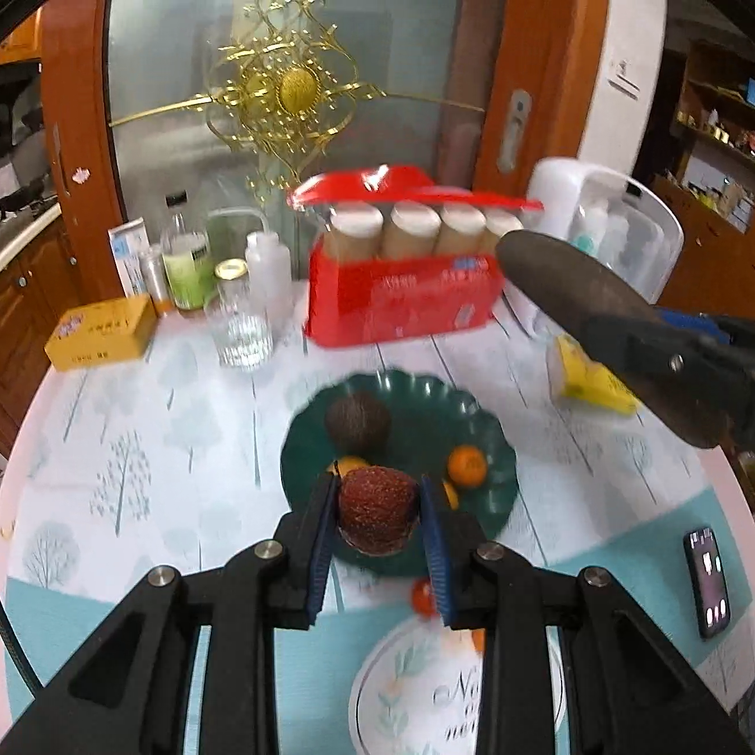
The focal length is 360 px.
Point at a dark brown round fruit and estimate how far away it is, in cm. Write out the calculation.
Pixel: (358, 420)
Endpoints: (325, 420), (390, 429)
Size in the image = sqrt((390 - 325)^2 + (429 - 420)^2) = 66 px
Physical size ≈ 6.5 cm
Depth = focal length * physical size / size in the image = 360 * 6.5 / 66 = 35.5 cm
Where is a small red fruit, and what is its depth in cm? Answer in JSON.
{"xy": [422, 595], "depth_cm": 26.0}
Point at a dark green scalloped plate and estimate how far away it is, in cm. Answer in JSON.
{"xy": [485, 499], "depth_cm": 33.9}
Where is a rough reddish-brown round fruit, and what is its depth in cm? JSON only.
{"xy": [375, 513], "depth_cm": 10.7}
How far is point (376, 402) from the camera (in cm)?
35.1
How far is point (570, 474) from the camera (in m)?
0.375
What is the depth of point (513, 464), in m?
0.352
